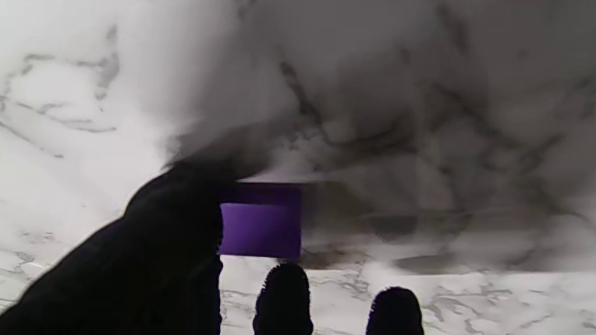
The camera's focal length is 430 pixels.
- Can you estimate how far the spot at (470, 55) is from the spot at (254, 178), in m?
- 0.057 meters.
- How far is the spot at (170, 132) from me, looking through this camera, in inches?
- 3.8 inches.
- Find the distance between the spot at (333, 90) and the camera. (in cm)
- 8.3 centimeters.
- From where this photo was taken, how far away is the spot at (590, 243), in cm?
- 13.3 centimeters.
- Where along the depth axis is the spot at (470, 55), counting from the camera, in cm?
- 7.5 centimeters.
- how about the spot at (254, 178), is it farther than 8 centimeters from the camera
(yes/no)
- Yes.
